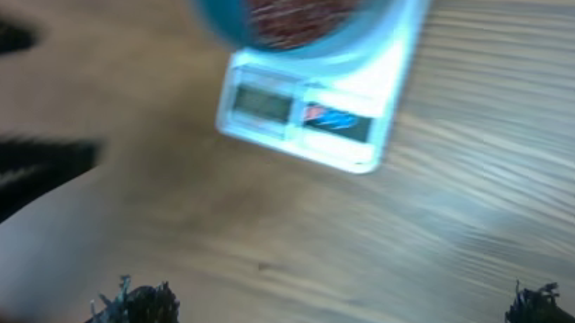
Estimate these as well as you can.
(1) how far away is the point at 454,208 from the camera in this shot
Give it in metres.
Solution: 0.350 metres
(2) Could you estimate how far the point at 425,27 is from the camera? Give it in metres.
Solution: 0.372 metres
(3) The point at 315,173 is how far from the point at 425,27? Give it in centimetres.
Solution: 15.7 centimetres
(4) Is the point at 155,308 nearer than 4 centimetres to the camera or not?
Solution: nope
